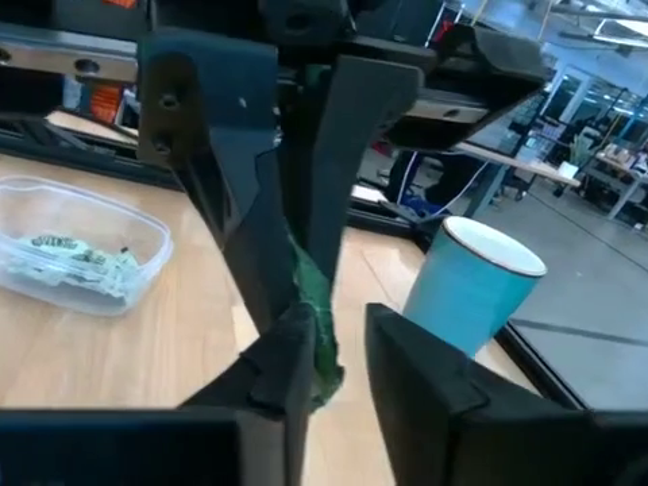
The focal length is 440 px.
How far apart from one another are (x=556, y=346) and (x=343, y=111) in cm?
267.7

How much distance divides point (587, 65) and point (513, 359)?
216.20 inches

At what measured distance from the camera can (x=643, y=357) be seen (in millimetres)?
2713

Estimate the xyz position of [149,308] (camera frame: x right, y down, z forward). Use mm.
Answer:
(-138, 52, 335)

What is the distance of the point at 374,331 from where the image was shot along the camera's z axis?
0.095 m

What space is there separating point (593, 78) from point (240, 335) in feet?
18.733

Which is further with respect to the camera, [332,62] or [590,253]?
[590,253]

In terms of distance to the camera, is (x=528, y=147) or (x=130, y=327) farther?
(x=528, y=147)

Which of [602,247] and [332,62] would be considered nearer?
[332,62]

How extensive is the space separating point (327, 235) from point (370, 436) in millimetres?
235

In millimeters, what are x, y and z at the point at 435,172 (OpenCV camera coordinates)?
(769, -495, 3113)

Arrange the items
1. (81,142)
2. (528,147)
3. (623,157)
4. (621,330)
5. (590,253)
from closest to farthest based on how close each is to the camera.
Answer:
(81,142), (528,147), (621,330), (590,253), (623,157)

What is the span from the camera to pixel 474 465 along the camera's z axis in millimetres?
56

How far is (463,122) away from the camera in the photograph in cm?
16.3

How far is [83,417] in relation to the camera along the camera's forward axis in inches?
1.32

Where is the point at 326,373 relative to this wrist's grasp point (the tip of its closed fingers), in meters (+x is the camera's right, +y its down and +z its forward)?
(-0.002, 0.016, 0.008)

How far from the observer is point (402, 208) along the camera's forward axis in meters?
0.700

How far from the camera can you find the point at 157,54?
0.104 m

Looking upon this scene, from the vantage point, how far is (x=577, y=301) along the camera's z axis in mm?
3107

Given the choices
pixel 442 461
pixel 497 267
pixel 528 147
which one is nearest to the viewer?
pixel 442 461

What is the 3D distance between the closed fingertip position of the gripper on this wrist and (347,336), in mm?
300

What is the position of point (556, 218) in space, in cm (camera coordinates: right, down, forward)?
(263.6, -28.4, 514.2)

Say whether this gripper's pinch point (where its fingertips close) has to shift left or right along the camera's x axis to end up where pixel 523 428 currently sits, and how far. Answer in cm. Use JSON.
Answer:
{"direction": "right", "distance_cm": 1.8}

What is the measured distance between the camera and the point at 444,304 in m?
0.387

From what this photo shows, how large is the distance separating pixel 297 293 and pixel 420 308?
304 millimetres

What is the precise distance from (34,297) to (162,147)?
0.810 feet

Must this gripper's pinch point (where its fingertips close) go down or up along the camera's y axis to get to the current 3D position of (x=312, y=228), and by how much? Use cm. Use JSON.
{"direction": "up", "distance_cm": 2.3}
